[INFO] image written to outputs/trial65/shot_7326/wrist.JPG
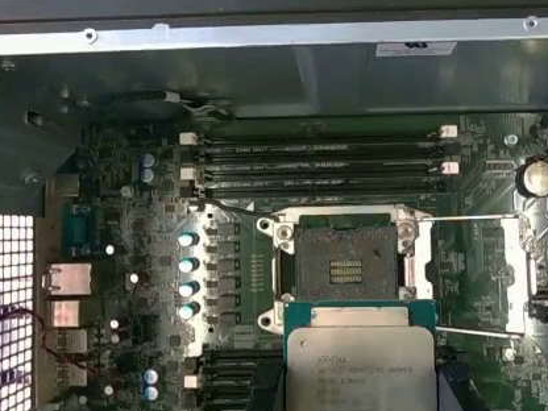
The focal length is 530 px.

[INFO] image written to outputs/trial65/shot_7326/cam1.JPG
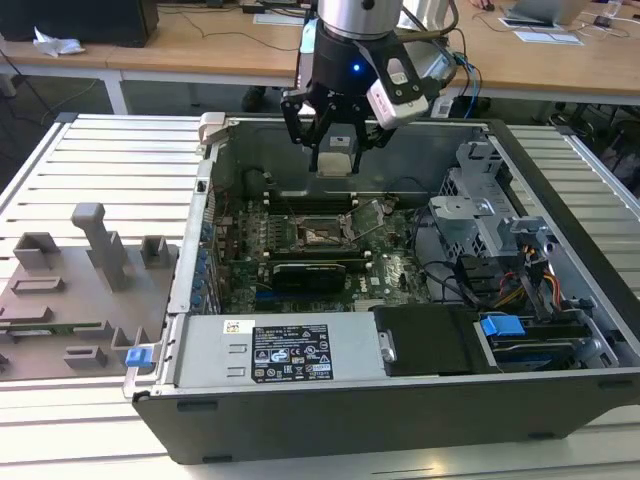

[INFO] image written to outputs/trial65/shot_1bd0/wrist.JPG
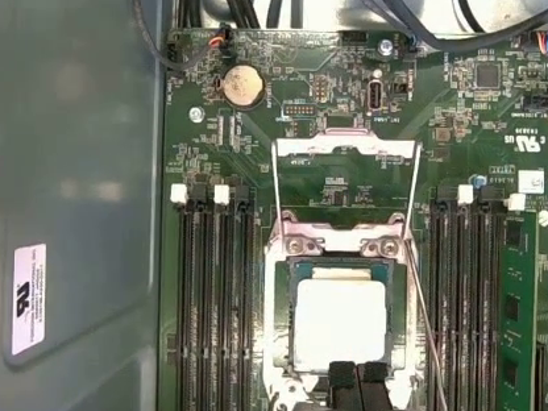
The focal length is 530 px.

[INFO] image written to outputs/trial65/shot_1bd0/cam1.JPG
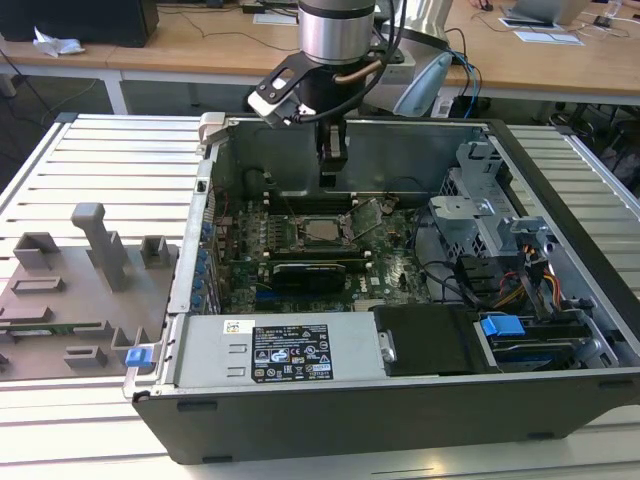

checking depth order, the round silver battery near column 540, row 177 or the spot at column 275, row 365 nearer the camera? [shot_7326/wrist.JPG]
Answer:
The spot at column 275, row 365
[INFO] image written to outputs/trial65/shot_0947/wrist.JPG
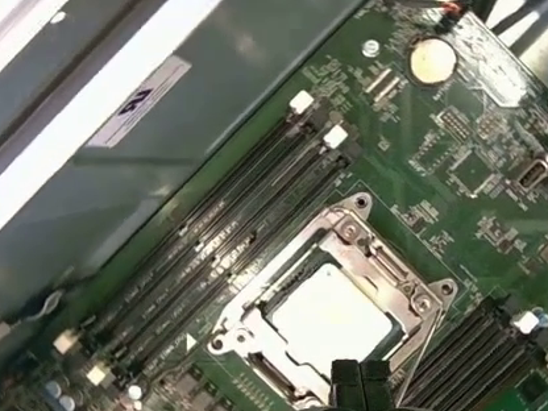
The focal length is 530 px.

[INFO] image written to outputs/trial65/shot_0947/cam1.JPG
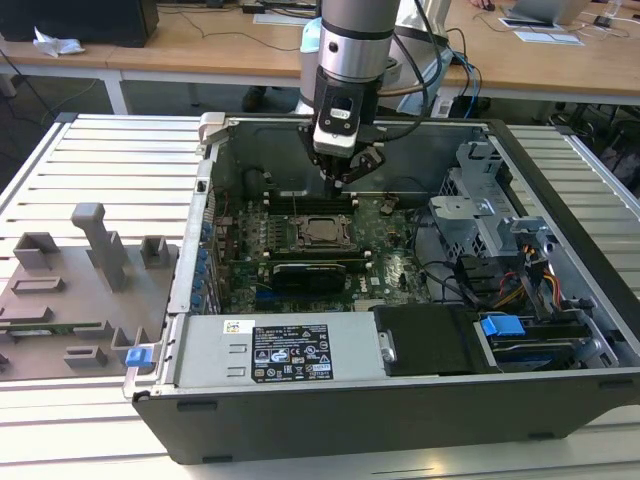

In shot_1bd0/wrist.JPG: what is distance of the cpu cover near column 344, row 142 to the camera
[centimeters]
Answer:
25.7 centimetres
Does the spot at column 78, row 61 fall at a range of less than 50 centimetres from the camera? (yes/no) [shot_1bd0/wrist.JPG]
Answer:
Yes
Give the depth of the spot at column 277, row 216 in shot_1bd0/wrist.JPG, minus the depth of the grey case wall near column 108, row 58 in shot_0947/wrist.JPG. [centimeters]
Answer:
16.7 centimetres
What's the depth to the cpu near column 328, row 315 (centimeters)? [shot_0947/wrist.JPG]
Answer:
23.4 centimetres
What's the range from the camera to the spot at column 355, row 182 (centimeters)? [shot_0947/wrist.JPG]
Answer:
23.6 centimetres
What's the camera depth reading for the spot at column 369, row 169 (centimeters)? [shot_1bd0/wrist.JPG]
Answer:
25.8 centimetres
